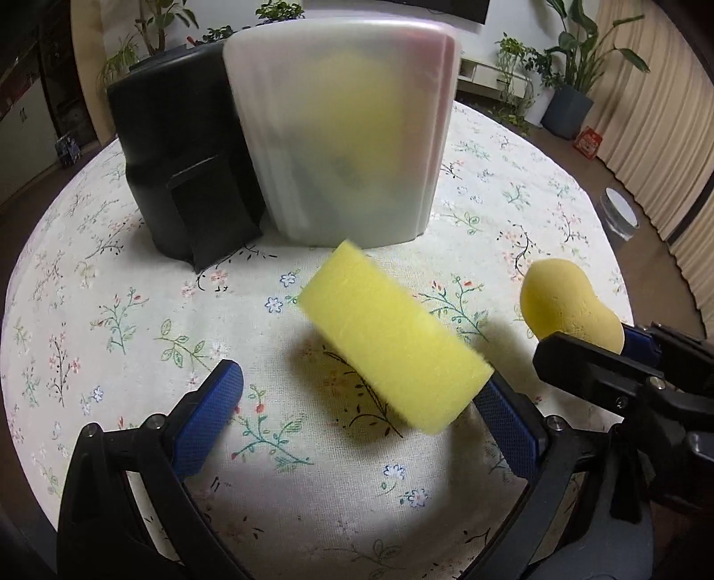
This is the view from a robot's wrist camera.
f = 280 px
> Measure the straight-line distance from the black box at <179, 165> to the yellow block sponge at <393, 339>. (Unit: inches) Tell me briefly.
Roughly 4.8 inches.
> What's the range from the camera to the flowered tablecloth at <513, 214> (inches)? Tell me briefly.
It's about 7.6 inches away.
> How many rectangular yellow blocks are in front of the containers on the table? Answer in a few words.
Just one
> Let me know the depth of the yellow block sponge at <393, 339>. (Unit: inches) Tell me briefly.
Looks like 2.7 inches.
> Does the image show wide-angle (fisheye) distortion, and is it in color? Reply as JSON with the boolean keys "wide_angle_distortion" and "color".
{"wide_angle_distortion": true, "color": true}
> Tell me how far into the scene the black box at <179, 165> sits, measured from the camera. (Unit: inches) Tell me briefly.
Approximately 4.0 inches.
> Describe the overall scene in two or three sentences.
A round table with a floral cloth holds a black container and a translucent container, with a yellow block in front of them and black gripper fingers with blue pads reaching in. A lumpy yellow object is at the right. Behind the table are potted plants and beige curtains in an indoor room.
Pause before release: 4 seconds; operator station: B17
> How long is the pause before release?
The pause before release is 4 seconds.
